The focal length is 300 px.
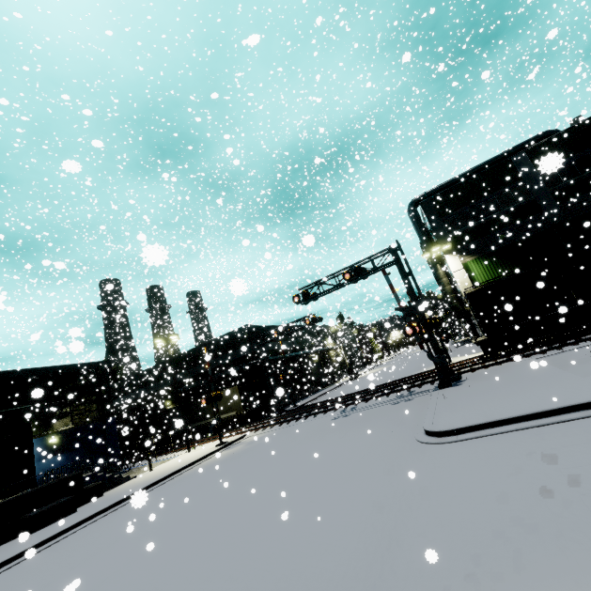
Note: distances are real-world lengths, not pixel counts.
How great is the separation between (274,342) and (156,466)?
830 inches

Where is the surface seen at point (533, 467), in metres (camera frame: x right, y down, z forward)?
(5.02, 3.64, 6.35)

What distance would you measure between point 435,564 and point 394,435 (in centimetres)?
763

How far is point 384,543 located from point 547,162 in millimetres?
6388

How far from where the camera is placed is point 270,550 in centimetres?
654

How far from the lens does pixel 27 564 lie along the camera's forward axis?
36.2 ft

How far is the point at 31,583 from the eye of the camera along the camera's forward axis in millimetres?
9081

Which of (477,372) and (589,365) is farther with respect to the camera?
(477,372)

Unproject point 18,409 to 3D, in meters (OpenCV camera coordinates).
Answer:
(-16.80, 6.91, 18.32)

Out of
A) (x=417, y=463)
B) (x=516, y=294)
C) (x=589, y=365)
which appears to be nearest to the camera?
(x=417, y=463)

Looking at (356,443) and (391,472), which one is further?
(356,443)

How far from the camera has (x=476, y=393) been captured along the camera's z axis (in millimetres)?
13050

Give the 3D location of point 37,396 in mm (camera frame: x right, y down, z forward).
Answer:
(-4143, 1618, 4844)

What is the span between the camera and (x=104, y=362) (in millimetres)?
31206

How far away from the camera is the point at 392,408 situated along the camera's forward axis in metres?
17.2

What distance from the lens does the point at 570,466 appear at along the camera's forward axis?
19.5 feet

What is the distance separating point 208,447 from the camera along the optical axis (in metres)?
24.1

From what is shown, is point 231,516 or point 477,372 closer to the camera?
point 231,516

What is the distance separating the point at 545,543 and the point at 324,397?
33.0 m

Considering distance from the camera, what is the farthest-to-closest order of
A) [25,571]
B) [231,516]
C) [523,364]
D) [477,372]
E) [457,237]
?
[457,237], [477,372], [523,364], [25,571], [231,516]

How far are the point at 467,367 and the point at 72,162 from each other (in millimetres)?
23210

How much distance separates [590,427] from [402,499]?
16.1ft

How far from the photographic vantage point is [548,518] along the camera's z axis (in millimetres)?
4760
